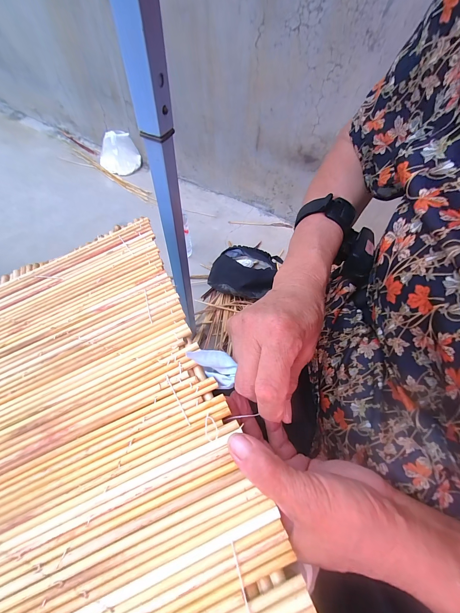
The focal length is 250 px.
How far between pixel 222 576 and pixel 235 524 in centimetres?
2.6

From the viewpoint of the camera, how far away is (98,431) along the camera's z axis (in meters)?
0.207

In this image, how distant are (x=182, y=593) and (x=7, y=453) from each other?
176 mm

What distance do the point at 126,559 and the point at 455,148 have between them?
0.335 meters

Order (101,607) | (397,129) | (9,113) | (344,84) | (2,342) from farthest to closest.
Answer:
(9,113) > (344,84) > (2,342) > (397,129) > (101,607)

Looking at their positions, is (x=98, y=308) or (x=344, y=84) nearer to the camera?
(x=98, y=308)

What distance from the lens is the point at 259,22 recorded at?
70.4 centimetres

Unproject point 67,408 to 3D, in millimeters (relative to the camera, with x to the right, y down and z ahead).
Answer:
(-145, 91, 222)

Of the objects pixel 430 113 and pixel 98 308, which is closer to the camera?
pixel 430 113

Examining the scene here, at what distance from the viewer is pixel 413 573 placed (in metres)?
0.141

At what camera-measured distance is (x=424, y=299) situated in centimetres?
16.6

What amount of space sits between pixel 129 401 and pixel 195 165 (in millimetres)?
1158

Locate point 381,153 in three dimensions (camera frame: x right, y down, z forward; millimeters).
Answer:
(146, -147, 240)

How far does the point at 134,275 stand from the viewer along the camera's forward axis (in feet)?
0.942

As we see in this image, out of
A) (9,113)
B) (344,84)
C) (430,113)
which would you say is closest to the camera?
(430,113)

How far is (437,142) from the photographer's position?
16.3cm

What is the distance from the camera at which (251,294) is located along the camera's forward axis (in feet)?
2.483

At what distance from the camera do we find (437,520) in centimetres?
16.4

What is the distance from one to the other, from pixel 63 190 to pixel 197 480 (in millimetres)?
1392

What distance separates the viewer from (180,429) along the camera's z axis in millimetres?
197

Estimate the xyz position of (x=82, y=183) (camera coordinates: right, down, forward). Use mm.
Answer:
(-700, -582, 1179)

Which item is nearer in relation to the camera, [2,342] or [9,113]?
[2,342]
